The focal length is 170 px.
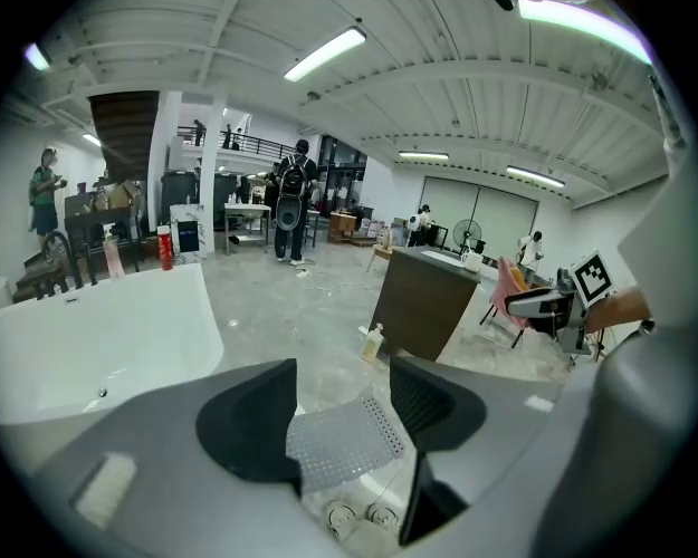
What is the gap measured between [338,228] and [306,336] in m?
3.543

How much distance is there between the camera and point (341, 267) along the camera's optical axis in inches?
110.45

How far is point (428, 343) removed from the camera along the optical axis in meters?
0.877

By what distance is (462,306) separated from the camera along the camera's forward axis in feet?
2.392

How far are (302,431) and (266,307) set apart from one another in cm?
107.3

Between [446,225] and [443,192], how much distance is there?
99.3cm

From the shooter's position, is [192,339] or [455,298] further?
[455,298]

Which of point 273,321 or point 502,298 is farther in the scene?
point 502,298

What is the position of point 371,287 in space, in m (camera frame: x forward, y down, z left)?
(2.283, 0.114, -0.304)

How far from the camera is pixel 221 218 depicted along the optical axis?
2.547 m

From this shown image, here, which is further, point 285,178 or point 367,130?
point 367,130

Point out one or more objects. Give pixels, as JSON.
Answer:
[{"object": "mat", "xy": [340, 441]}]

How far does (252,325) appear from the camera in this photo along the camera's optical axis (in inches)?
46.45

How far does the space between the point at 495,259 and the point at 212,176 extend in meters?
6.716

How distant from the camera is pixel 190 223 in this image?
1.682 m

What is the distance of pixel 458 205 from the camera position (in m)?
4.174

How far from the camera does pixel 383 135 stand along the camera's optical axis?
3.268 m

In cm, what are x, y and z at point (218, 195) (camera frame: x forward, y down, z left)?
(231.7, -146.1, 227.0)
